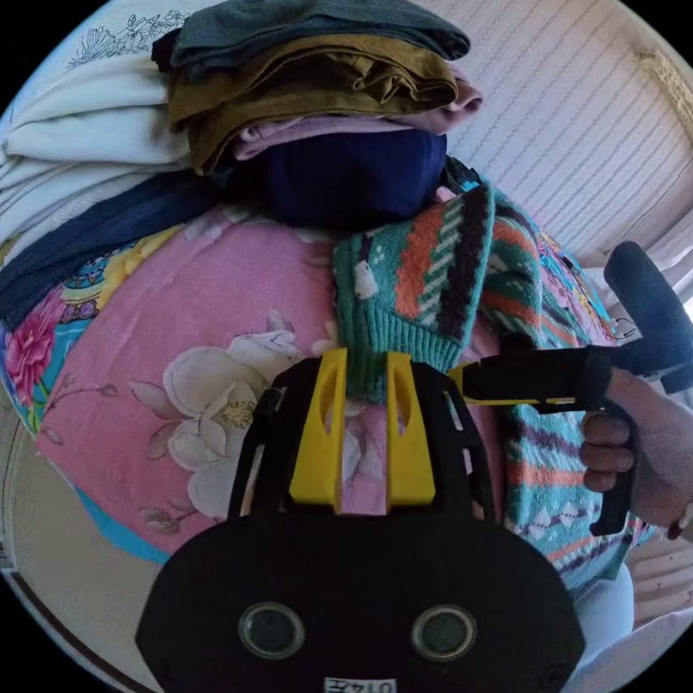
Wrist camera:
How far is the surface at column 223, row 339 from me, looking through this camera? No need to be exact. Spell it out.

One hundred eighty-four millimetres.

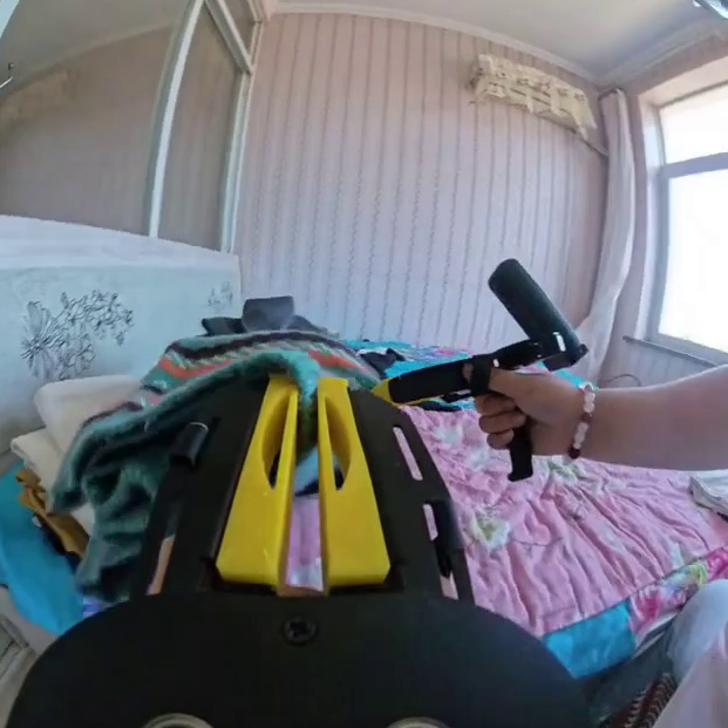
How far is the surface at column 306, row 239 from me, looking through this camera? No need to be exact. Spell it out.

Two thousand four hundred thirty-five millimetres.

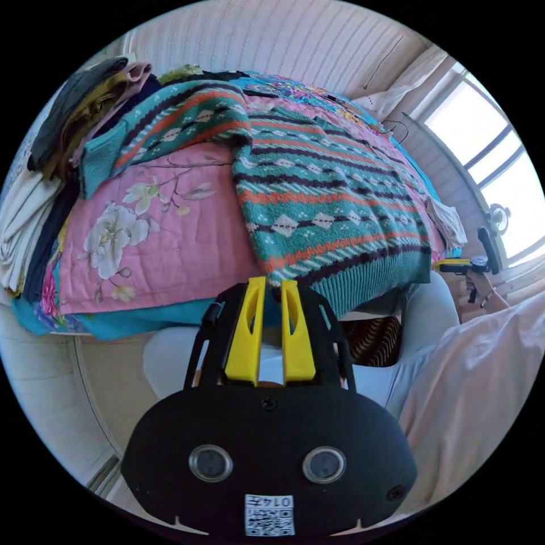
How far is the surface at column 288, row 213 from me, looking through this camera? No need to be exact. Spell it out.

Two hundred seventy-three millimetres.

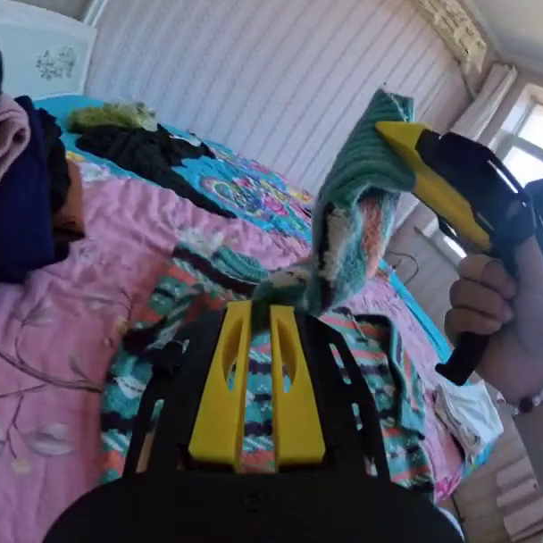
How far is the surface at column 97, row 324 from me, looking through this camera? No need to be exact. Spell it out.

Three hundred twenty-two millimetres.

